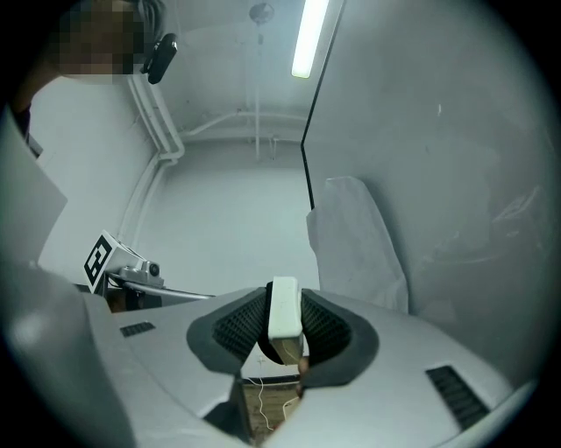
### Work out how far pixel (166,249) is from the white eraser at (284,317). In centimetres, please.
191.9 cm

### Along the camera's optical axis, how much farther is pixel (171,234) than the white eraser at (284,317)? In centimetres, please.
132.6 cm

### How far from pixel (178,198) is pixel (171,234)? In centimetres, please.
54.0 cm

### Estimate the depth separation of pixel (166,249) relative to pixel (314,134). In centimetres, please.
100.7 cm

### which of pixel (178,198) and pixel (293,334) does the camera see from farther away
pixel (178,198)

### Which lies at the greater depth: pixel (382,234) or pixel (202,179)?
pixel (202,179)

